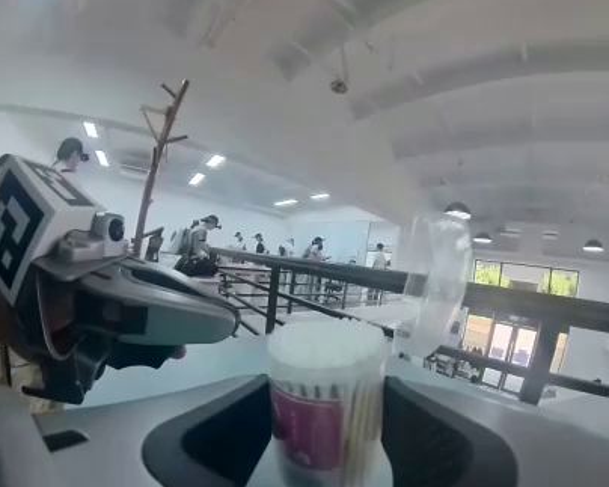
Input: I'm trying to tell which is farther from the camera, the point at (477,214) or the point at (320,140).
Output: the point at (477,214)
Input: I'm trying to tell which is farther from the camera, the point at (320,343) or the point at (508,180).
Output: the point at (508,180)
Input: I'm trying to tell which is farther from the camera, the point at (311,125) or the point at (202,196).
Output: the point at (202,196)
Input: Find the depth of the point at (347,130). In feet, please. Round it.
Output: around 13 feet
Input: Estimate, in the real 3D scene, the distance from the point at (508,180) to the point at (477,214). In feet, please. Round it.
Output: around 5 feet
